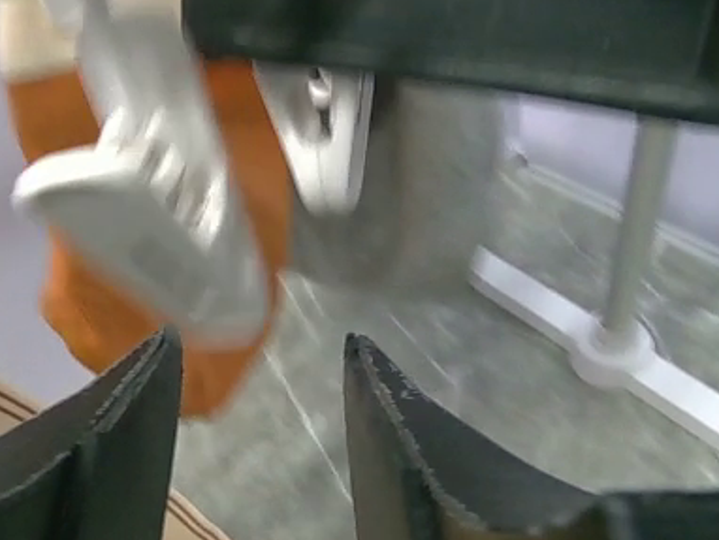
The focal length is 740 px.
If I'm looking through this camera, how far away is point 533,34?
about 0.102 meters
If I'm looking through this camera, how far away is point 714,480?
about 0.518 meters
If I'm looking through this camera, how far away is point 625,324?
about 0.557 meters
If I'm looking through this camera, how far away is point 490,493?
about 0.074 meters
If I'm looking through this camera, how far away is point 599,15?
about 0.099 meters
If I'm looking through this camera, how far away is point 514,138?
about 0.862 meters
